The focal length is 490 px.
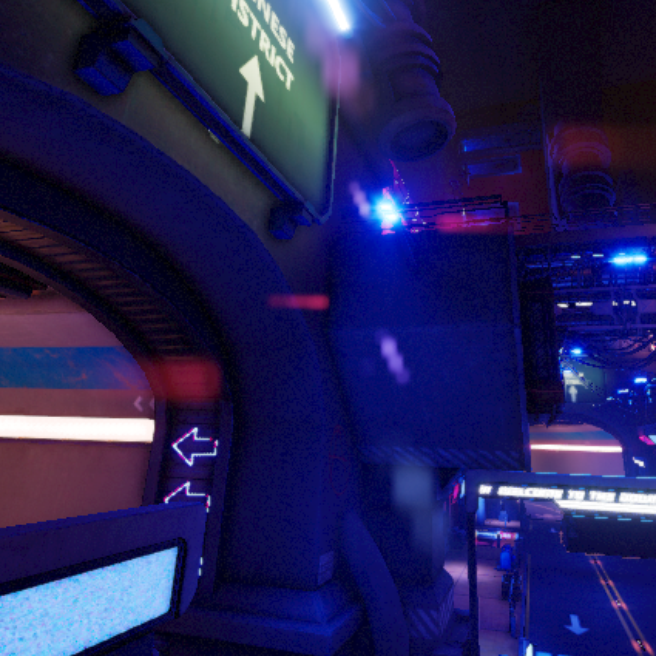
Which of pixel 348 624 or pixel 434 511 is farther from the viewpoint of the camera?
pixel 434 511

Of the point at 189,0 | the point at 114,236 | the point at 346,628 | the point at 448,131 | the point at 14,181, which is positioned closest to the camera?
the point at 189,0

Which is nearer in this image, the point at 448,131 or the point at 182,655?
the point at 182,655

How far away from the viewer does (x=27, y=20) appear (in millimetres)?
5549

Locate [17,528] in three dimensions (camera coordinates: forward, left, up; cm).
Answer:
(353, 194, -124)

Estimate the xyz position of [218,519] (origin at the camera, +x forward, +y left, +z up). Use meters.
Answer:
(13.62, 2.69, -4.76)

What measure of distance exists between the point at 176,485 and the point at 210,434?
5.21ft

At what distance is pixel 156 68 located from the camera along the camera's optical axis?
6.73m

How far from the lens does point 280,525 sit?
13.3 m

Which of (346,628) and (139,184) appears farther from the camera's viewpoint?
(346,628)

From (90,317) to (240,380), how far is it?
4.28 metres

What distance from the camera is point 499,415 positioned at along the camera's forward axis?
13.4 metres

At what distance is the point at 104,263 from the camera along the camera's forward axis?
10287 millimetres

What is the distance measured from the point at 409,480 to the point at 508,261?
738 centimetres

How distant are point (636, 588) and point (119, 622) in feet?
120

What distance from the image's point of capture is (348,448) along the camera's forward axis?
14.9 m

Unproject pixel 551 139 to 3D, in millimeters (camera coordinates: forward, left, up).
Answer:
(63870, -31456, 26426)

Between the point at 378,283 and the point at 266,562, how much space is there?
7.51 metres

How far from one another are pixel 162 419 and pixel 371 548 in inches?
267

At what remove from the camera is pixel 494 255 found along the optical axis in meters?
12.3

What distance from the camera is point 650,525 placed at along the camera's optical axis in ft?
36.5

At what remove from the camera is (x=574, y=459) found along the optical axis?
250 feet

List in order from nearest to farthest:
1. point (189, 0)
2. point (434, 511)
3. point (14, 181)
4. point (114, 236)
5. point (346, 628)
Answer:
point (189, 0), point (14, 181), point (114, 236), point (346, 628), point (434, 511)
